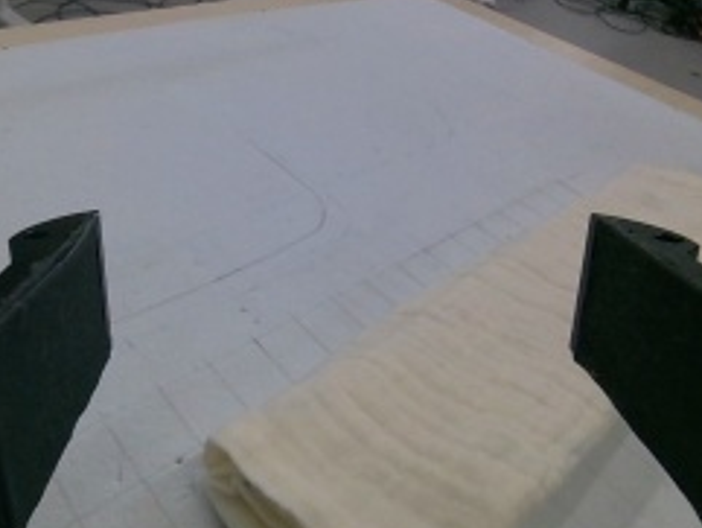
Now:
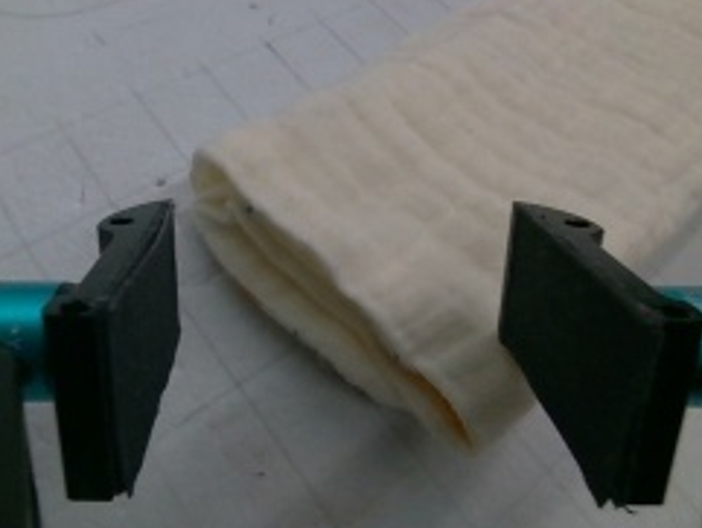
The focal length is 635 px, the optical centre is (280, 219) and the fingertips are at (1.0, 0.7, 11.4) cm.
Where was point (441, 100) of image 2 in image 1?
[383, 388]
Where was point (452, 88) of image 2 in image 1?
[391, 378]
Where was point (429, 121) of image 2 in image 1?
[375, 404]
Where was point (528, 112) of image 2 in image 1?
[448, 392]
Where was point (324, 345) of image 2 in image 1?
out of view
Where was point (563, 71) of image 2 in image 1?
[472, 358]
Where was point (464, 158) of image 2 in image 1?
[403, 432]
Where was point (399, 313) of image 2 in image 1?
out of view
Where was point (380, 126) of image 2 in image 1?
[339, 412]
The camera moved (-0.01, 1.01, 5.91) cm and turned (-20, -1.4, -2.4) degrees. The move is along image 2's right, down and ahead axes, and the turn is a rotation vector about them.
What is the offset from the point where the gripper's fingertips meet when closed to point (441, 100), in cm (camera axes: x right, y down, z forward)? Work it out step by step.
Match in image 1: (383, 388)
Lens distortion: small
With the camera's turn undone = (383, 388) rotated by (20, 1.4, 2.4) degrees = (393, 167)
Disparity in y = 167 - 100 = 67 px
Pixels from centre = 167 - 219 = -52 px
Depth = (focal length * move down - pixels from centre * move ahead) / disparity = (635 * 1.01 - (-52) * 5.91) / 67 = (641.35 - (-307.32)) / 67 = 948.67 / 67 = 14.2 cm
Right of the camera = (x - centre x) * depth / focal length = (441 - 280) * 14.2 / 635 = 3.6 cm
Down from the camera = (y - centre y) * depth / focal length = (100 - 219) * 14.2 / 635 = -2.7 cm
From the fingertips = (right, down, depth) - fingertips = (3.6, -2.7, 14.2) - (1.0, 0.7, 11.4) = (2.6, -3.4, 2.8) cm
Would the fingertips close on that exact spot? no
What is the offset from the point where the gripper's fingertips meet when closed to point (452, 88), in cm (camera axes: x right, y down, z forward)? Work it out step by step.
Match in image 1: (391, 378)
Lens distortion: small
With the camera's turn undone = (391, 378) rotated by (20, 1.4, 2.4) degrees = (402, 158)
Disparity in y = 158 - 88 = 70 px
Pixels from centre = 158 - 219 = -61 px
Depth = (focal length * move down - pixels from centre * move ahead) / disparity = (635 * 1.01 - (-61) * 5.91) / 70 = (641.35 - (-360.51)) / 70 = 1001.86 / 70 = 14.3 cm
Right of the camera = (x - centre x) * depth / focal length = (452 - 280) * 14.3 / 635 = 3.9 cm
Down from the camera = (y - centre y) * depth / focal length = (88 - 219) * 14.3 / 635 = -3.0 cm
From the fingertips = (right, down, depth) - fingertips = (3.9, -3.0, 14.3) - (1.0, 0.7, 11.4) = (2.9, -3.7, 2.9) cm
Would the fingertips close on that exact spot? no
